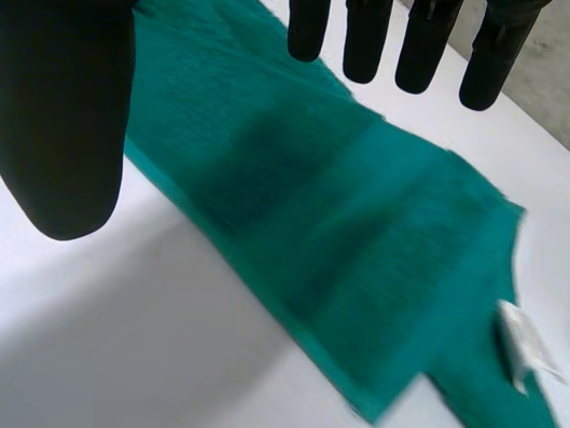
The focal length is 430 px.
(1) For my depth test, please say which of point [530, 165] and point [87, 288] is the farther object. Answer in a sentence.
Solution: The farther one is point [530, 165].
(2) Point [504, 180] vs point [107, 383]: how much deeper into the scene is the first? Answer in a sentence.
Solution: Point [504, 180] sits 25.7 cm further back.
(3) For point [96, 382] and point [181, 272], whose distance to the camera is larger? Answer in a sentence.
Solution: That would be point [181, 272].
